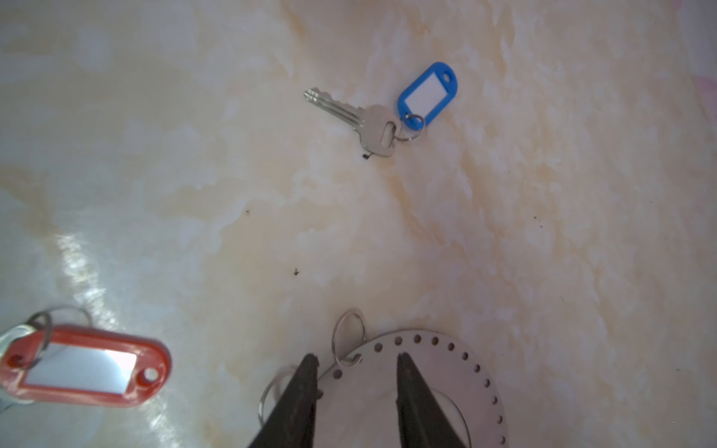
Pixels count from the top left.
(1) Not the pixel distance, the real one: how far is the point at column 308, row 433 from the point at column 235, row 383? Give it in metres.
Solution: about 0.05 metres
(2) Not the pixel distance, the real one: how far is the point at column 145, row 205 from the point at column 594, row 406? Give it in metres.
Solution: about 0.29 metres
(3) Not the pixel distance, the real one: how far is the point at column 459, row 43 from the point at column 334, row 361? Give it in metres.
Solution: about 0.19 metres
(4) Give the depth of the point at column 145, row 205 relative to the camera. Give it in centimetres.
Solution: about 10 centimetres
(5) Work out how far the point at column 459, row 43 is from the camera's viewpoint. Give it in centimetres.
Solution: about 16 centimetres
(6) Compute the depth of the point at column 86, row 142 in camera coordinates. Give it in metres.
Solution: about 0.10 metres
